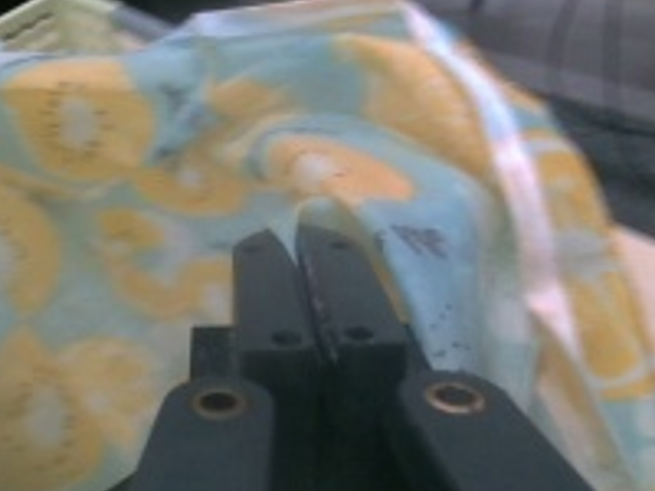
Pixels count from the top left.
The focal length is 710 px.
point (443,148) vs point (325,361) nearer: point (325,361)
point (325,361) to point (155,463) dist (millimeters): 27
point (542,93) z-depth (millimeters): 1567
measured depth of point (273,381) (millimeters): 79
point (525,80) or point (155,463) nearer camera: point (155,463)
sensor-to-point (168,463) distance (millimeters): 61
